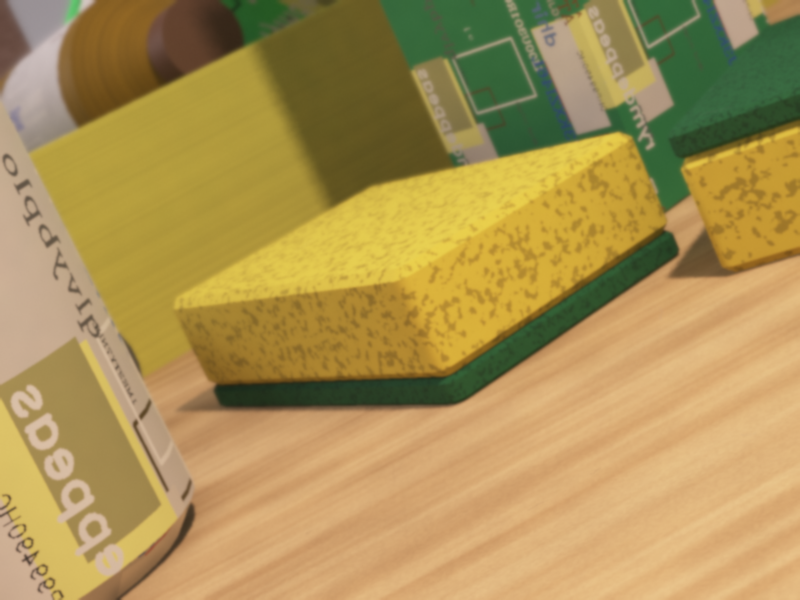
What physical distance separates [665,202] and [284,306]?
10.3 cm

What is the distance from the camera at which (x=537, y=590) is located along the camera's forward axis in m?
0.238

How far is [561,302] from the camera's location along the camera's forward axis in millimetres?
355

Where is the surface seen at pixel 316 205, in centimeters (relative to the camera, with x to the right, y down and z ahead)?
(-2.7, -3.1, 54.8)

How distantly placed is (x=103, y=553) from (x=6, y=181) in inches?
2.81

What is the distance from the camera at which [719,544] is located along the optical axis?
0.742 feet

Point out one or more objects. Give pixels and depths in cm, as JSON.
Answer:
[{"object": "sponge", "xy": [430, 281], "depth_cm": 33.6}]

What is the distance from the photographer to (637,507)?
25.0cm

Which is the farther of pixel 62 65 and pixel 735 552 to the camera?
pixel 62 65

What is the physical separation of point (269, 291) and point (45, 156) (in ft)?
0.482

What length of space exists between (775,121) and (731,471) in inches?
3.93

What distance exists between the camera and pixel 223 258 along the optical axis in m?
0.528

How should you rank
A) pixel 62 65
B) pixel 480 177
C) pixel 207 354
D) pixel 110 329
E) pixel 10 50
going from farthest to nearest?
pixel 10 50 > pixel 62 65 > pixel 207 354 > pixel 480 177 > pixel 110 329

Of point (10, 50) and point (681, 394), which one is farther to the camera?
point (10, 50)

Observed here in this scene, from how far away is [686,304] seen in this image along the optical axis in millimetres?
336

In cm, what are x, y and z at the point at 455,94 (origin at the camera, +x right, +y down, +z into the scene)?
(1.5, -5.4, 44.4)

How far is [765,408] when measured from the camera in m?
0.265

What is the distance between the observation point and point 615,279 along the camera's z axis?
1.187 ft
